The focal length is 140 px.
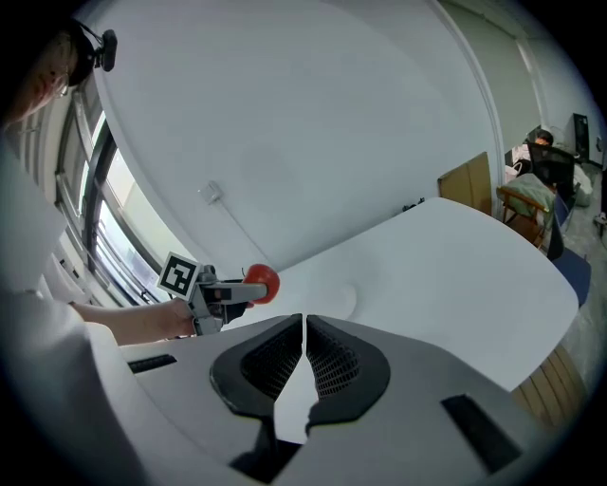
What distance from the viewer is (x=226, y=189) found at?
0.575 meters

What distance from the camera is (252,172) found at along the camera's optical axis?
55.5 cm

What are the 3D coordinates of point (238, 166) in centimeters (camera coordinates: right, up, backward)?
(-29.0, 33.1, -53.8)

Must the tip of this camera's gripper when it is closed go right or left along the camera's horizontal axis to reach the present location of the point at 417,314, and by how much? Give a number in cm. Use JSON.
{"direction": "right", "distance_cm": 23.4}

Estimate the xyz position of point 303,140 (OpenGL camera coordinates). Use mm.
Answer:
(-10, 419, -512)

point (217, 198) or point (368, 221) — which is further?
point (368, 221)

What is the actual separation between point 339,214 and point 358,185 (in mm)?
161

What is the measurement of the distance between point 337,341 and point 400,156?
79.1cm

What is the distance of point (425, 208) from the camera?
450 millimetres

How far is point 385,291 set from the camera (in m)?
0.321

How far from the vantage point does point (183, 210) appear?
589mm

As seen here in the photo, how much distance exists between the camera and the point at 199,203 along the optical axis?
586 mm

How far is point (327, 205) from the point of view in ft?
2.102

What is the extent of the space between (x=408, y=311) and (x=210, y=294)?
38.0 cm

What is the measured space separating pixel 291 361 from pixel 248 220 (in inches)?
25.63

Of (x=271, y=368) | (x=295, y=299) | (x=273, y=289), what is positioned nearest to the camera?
(x=271, y=368)

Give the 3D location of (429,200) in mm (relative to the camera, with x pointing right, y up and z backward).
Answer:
(499, 176, -467)

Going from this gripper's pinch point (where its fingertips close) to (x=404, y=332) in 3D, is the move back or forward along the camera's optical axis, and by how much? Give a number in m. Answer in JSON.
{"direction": "forward", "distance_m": 0.118}

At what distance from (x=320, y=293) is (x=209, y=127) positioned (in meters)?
0.798

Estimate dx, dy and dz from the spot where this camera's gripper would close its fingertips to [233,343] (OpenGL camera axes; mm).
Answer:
(-28, 5, 49)

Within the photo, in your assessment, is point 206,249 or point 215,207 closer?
point 215,207

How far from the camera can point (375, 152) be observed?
0.538 m

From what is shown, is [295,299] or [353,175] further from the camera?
[353,175]

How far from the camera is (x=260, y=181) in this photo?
576 mm

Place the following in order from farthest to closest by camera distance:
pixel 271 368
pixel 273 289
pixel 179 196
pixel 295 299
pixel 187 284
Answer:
1. pixel 179 196
2. pixel 295 299
3. pixel 273 289
4. pixel 187 284
5. pixel 271 368

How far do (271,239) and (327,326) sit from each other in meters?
0.644

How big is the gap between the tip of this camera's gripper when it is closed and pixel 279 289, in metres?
0.505
